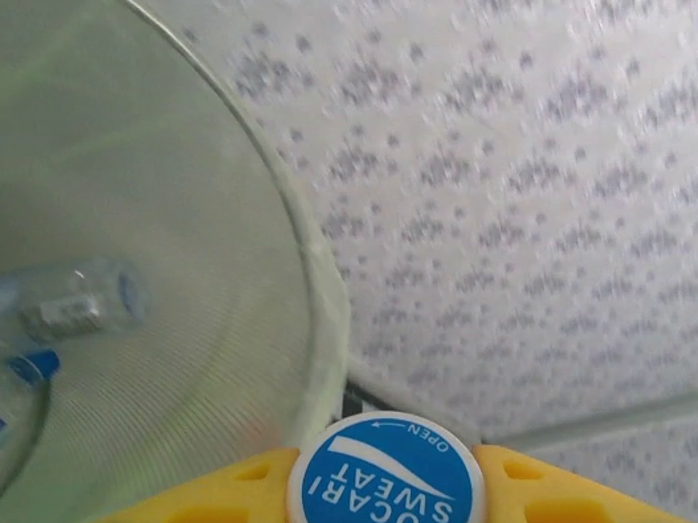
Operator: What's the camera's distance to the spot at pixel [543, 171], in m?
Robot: 0.493 m
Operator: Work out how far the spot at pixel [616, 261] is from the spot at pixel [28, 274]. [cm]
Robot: 57.4 cm
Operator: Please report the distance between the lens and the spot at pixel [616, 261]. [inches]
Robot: 23.2 in
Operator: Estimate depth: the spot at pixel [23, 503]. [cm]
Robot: 33.4 cm
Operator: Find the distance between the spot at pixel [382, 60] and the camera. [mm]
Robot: 415 mm
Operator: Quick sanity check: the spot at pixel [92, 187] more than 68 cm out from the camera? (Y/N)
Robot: N
